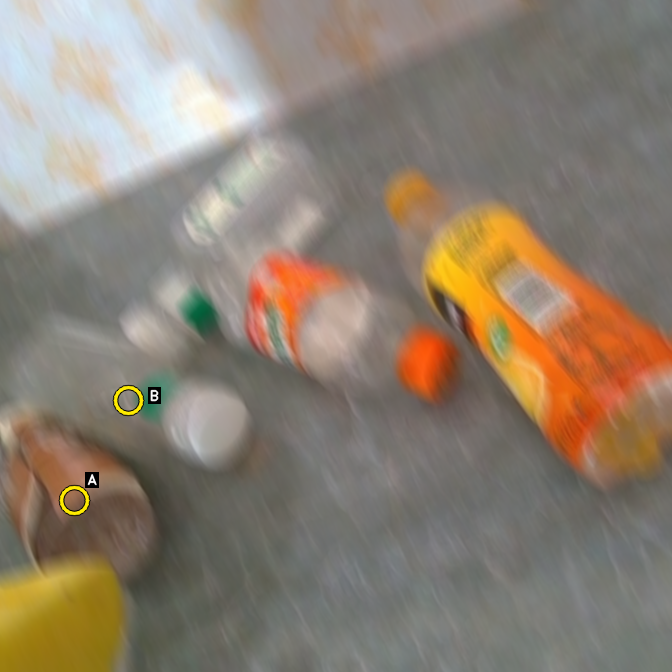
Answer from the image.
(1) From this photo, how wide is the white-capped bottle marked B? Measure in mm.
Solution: 58
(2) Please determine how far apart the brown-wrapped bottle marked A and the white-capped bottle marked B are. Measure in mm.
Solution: 64
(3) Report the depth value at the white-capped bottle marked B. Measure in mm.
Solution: 323
